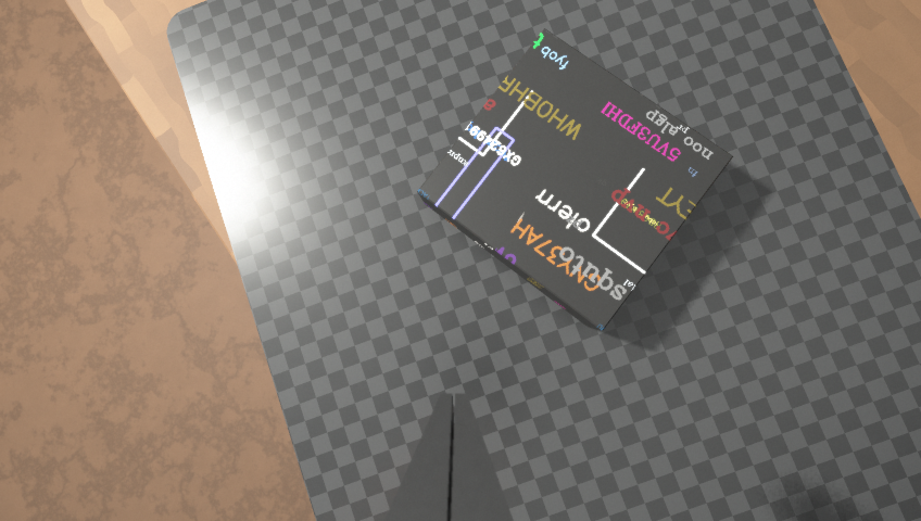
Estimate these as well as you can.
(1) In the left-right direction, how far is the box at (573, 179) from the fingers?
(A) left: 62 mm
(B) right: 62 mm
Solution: (B) right: 62 mm
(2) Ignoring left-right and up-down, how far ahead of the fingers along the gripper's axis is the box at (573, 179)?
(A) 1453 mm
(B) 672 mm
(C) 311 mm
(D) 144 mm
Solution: (D) 144 mm
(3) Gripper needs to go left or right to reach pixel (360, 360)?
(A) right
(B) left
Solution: (B) left
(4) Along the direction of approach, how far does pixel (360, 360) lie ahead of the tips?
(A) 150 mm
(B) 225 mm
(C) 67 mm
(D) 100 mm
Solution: (D) 100 mm
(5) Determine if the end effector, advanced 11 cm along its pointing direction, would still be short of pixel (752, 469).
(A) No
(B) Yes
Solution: (A) No
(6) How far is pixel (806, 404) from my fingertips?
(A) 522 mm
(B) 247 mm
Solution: (B) 247 mm
